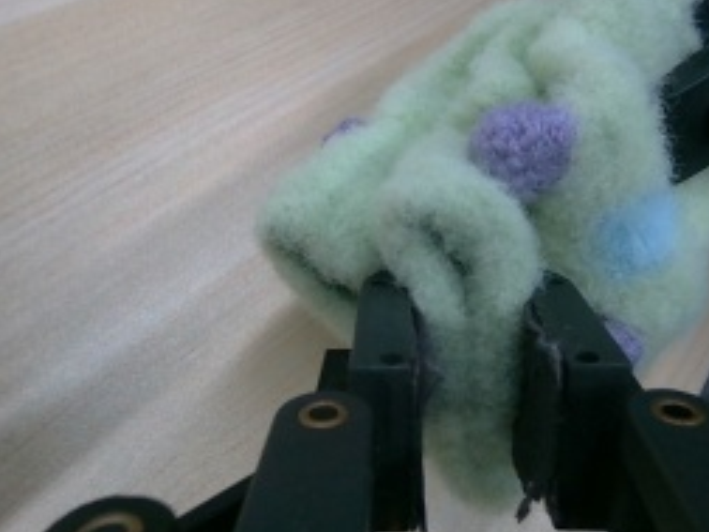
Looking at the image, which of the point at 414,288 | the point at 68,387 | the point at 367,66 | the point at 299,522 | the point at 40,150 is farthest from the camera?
the point at 367,66

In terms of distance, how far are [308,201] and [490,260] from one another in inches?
1.17

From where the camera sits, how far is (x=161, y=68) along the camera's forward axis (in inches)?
6.31

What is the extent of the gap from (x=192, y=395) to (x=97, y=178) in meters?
0.054

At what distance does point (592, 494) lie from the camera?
7.1 cm

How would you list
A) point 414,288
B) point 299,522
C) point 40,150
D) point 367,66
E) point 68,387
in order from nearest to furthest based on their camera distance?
point 299,522
point 414,288
point 68,387
point 40,150
point 367,66

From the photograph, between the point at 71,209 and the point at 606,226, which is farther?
the point at 71,209

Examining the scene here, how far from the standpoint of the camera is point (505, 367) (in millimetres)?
88

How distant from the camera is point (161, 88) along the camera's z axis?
15.7 centimetres

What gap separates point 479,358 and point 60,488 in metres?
0.078

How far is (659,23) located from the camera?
0.392 ft

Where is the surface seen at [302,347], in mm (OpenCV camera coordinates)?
(-11, 18, 137)

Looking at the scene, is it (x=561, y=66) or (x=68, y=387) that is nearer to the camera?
(x=561, y=66)

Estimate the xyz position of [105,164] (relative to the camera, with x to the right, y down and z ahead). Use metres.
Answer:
(-0.055, -0.023, 0.143)

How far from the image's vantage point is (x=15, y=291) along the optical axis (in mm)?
125

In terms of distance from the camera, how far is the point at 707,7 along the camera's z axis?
0.129 meters

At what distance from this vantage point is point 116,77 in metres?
0.155

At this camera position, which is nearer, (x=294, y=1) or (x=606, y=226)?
(x=606, y=226)

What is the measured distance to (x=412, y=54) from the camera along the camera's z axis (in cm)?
19.3

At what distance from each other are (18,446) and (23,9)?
10.5 cm

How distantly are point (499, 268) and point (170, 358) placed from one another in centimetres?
7.4

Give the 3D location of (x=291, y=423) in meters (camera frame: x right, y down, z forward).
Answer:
(-0.007, 0.017, 0.066)

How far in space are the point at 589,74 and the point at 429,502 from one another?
0.302ft
